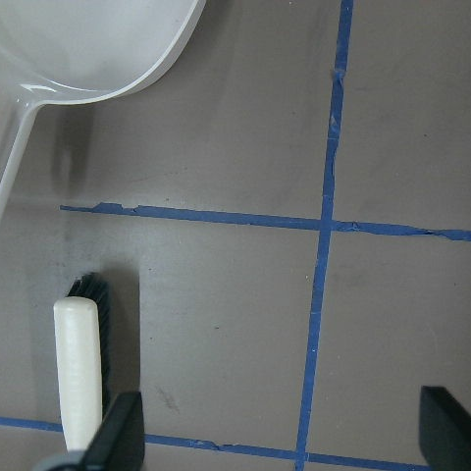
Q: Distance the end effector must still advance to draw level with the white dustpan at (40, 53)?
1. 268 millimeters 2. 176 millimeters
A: 1
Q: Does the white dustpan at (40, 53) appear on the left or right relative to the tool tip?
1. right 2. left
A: 2
